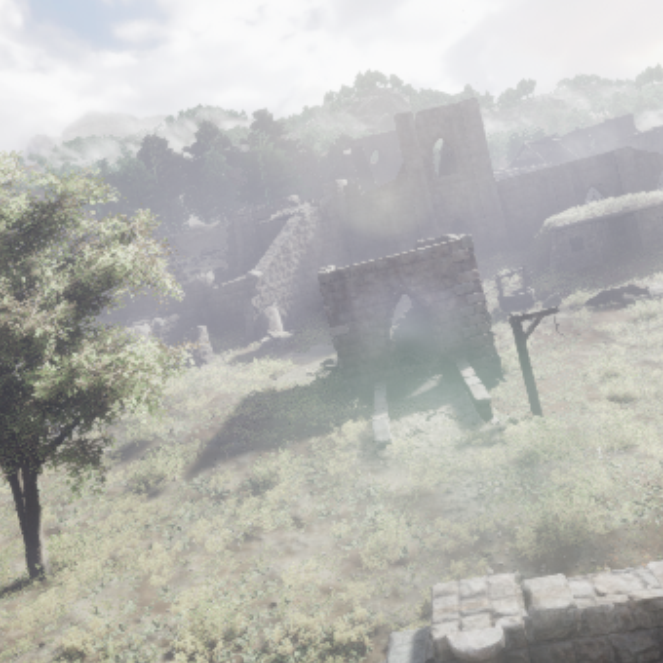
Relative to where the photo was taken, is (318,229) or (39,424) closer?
(39,424)

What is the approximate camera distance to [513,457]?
632 inches

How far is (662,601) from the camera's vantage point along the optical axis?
861cm

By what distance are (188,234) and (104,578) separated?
6556 cm

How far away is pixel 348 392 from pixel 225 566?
981 cm

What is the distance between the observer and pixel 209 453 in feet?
69.3

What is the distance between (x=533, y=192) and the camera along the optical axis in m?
42.3

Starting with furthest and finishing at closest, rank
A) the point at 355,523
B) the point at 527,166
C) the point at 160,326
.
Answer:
1. the point at 527,166
2. the point at 160,326
3. the point at 355,523

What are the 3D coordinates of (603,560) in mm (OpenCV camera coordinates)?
(5411, 4462, 12500)

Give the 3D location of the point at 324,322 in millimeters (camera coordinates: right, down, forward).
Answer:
(-289, -708, 38426)

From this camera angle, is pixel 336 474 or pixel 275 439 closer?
pixel 336 474

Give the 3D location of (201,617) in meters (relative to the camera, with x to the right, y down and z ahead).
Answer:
(-2.45, 5.49, 13.38)

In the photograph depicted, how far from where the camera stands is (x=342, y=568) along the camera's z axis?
14.5 meters

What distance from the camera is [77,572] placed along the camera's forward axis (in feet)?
53.8

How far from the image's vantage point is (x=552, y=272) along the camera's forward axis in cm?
3399

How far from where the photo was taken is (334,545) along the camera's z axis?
15.3 meters

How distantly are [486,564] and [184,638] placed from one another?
6093mm

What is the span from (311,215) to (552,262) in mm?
15870

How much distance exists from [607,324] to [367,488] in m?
16.5

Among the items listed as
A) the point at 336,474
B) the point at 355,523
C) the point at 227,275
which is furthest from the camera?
the point at 227,275

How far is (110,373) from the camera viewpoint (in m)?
12.2

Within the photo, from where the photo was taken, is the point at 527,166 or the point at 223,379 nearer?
the point at 223,379

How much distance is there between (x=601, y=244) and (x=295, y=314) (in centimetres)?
1892
